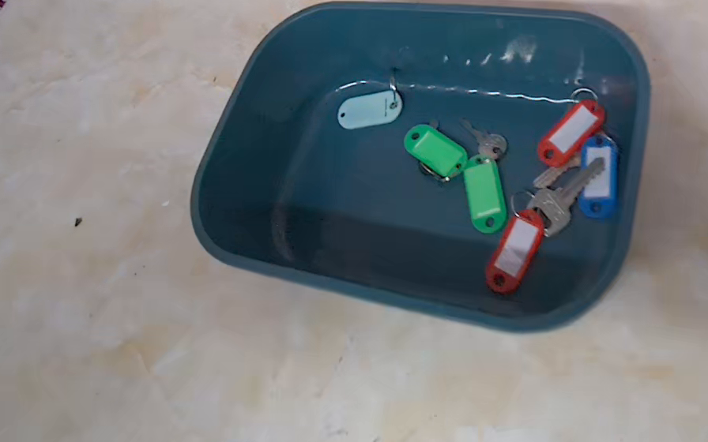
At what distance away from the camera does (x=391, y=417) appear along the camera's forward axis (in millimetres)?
305

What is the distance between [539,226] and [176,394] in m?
0.246

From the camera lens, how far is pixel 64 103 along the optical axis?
53.5 centimetres

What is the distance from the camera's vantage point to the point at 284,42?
36.0 centimetres

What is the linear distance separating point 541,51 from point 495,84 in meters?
0.045

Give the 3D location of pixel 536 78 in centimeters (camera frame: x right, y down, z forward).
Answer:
(11.6, -8.4, 31.5)

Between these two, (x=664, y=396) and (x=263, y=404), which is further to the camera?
(x=263, y=404)

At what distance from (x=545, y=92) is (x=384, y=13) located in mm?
111

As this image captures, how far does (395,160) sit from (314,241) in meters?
0.072

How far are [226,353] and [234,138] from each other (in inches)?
4.99

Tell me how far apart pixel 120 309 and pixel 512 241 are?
278 mm

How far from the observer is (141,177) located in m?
0.459

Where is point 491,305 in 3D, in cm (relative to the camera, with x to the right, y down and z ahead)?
(8.0, 4.5, 29.6)

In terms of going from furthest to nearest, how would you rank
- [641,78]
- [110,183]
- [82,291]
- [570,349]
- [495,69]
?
[110,183], [82,291], [495,69], [570,349], [641,78]

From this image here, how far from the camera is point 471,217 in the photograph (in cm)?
31.9

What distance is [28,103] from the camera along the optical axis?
556 mm

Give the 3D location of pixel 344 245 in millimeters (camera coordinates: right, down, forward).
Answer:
(-2, 13, 354)

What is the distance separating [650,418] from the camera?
0.243m

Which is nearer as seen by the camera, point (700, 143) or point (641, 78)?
point (641, 78)

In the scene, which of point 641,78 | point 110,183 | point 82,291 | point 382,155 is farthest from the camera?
point 110,183

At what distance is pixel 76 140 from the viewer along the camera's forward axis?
509 millimetres

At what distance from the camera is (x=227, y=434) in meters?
0.347

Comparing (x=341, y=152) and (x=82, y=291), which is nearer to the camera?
(x=341, y=152)
